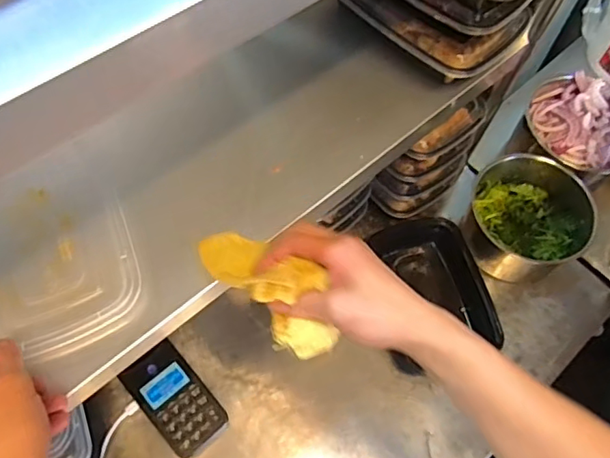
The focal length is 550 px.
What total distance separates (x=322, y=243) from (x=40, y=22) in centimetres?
26.3

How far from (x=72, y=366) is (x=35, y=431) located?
0.290 feet

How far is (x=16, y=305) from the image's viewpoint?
0.44 metres

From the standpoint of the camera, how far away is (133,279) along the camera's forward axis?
452 millimetres

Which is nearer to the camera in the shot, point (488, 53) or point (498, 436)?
point (498, 436)

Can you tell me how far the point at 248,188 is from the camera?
502 millimetres

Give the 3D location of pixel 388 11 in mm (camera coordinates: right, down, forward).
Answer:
(86, -223, 562)

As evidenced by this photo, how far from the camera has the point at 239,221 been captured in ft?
1.60

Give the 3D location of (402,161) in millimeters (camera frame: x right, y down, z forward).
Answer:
(125, -86, 700)

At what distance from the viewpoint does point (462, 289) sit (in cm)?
74.6

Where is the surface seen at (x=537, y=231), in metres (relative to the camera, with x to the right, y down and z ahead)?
(0.332, 0.003, 0.779)

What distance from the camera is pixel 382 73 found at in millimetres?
571

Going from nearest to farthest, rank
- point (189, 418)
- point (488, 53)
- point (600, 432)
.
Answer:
point (600, 432) < point (488, 53) < point (189, 418)

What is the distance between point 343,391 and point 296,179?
1.023ft

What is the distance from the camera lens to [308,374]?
27.48 inches

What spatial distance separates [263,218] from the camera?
0.49 m

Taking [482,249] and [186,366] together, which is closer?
[186,366]

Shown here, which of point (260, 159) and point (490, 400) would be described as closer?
point (490, 400)

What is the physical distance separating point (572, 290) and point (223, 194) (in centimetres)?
54.9

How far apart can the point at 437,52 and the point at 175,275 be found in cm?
33.7

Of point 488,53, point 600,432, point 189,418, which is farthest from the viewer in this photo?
point 189,418

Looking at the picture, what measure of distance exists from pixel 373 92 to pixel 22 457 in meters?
0.43

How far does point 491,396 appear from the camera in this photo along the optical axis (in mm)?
380
